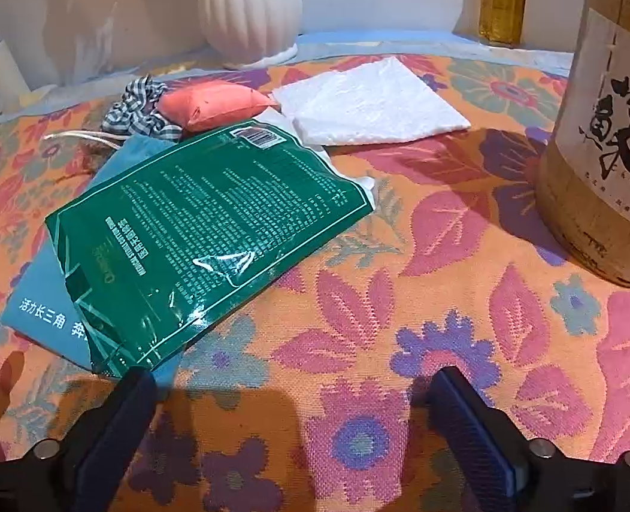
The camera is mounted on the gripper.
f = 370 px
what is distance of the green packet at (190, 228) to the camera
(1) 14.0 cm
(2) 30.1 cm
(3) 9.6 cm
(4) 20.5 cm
1
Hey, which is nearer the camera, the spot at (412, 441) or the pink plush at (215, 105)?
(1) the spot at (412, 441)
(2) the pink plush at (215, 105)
1
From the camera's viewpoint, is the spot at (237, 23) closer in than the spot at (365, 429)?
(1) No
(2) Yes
1
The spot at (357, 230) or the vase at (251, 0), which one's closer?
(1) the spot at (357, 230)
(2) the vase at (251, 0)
1
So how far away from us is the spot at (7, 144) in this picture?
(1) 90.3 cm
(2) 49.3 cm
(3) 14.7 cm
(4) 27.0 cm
4
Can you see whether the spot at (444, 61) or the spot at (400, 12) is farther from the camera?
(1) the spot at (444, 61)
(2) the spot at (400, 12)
2
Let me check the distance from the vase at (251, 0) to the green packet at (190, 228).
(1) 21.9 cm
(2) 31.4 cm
1
